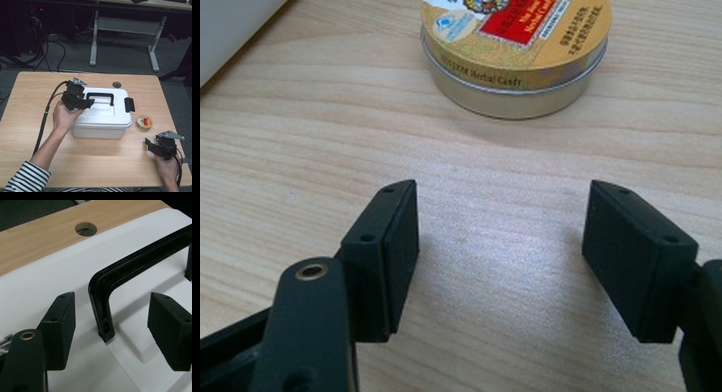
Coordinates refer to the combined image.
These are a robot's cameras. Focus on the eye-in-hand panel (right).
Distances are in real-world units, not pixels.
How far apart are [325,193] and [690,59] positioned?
0.156 meters

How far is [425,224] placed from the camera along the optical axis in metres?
0.114

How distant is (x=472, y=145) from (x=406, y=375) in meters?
0.076

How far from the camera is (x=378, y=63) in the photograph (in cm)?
15.2

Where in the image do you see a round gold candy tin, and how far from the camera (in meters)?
(517,41), 0.119 meters

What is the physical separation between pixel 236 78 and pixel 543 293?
14.8cm

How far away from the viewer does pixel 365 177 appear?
4.87 inches

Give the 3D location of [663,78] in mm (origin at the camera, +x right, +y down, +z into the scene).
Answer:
(83, -48, 141)

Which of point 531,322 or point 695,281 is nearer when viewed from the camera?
point 695,281

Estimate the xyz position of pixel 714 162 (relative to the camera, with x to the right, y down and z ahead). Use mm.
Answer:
(89, -12, 120)

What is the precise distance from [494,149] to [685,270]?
0.250 ft

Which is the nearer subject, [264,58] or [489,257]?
[489,257]

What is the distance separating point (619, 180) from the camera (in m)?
0.119

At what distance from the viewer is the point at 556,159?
0.407 ft

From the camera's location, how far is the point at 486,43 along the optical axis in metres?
0.119

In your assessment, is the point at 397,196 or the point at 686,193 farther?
the point at 686,193

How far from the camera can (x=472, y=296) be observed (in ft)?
0.334

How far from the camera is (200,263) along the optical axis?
11.1 cm
